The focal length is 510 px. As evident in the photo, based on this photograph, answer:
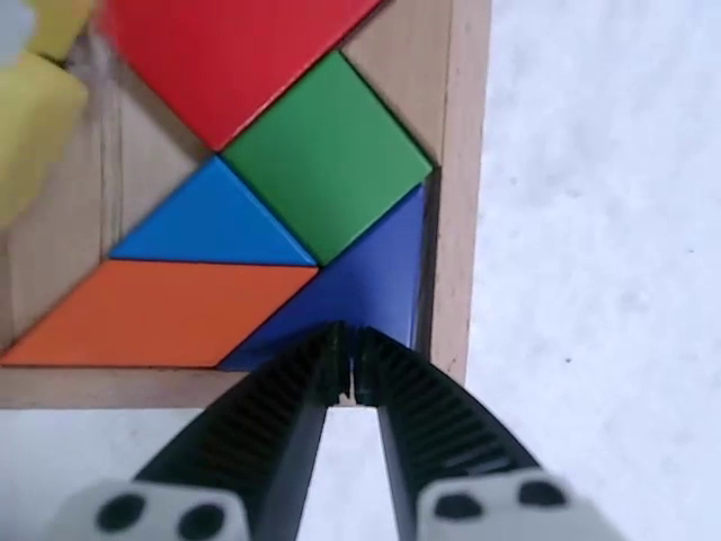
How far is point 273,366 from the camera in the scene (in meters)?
0.108

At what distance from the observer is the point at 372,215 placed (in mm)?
118

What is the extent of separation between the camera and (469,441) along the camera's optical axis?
0.295 feet

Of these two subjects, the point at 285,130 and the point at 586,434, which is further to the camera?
the point at 586,434

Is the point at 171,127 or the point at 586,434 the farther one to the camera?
the point at 586,434

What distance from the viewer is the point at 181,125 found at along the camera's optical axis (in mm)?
117

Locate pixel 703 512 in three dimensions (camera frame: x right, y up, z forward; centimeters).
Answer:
(10.1, -7.4, 15.4)

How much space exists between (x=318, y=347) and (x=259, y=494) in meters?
0.040

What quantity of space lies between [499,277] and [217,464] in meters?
0.085

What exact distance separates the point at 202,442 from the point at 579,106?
119 millimetres

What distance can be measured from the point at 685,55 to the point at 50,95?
0.495 feet

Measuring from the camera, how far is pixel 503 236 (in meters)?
0.135

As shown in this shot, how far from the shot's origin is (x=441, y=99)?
0.117m

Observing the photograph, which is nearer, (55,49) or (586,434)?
(55,49)

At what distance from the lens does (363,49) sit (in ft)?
0.377

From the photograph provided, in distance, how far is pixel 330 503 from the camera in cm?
13.9

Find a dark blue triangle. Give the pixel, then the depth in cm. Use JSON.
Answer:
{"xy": [361, 282], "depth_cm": 12.2}

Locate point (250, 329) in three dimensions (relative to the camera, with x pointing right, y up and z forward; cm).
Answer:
(-2.9, -1.4, 12.2)
